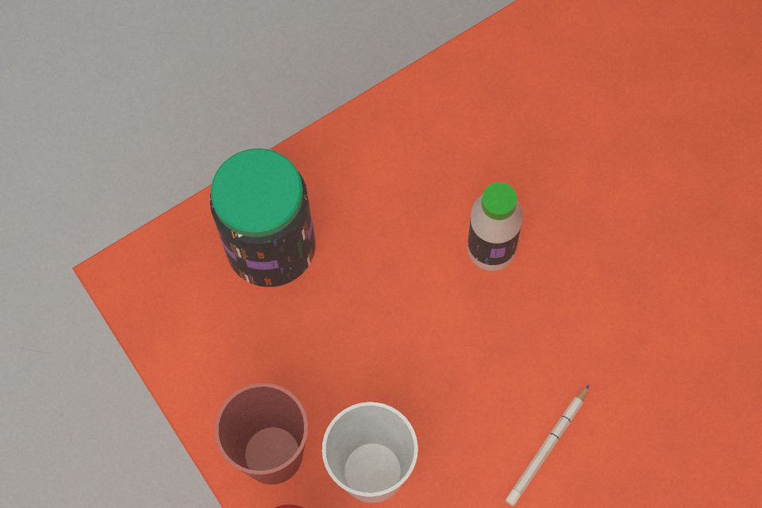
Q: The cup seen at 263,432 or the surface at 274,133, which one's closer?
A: the cup seen at 263,432
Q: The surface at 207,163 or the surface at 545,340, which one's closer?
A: the surface at 545,340
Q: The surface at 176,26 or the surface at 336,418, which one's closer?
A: the surface at 336,418
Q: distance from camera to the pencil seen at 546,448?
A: 120 centimeters
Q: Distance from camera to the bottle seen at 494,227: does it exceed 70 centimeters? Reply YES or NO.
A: YES
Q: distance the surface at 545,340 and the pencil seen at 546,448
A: 10 centimeters
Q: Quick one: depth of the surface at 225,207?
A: 115 centimeters
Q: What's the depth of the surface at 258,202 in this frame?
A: 115 centimeters
